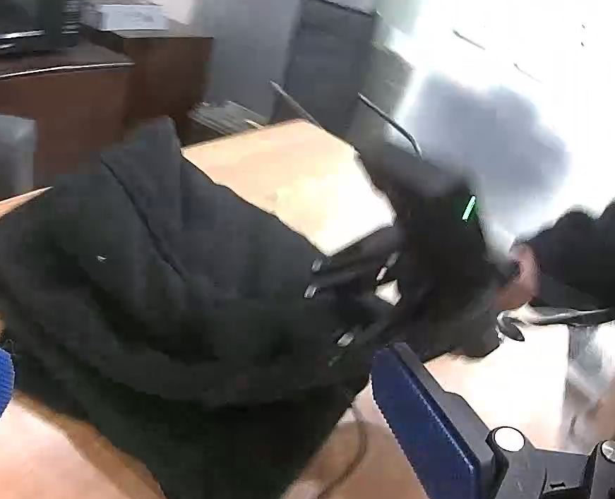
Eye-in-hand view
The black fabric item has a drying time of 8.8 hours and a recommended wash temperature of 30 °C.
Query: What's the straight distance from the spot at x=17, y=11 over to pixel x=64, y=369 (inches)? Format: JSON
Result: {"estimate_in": 56.3}
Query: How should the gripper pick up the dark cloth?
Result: Pinch a fold and lift gently.
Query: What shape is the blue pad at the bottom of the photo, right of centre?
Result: Long and roughly rectangular.
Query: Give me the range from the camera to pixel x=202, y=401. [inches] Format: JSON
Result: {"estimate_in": 10.0}
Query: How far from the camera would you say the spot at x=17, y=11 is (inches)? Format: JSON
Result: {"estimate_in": 41.5}
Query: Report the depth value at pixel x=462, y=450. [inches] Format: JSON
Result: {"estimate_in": 2.8}
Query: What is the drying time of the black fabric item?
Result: The drying time of the black fabric item is 8.8 hours.
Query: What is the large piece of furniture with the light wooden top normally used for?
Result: It is normally used as a surface for working at or putting things on.
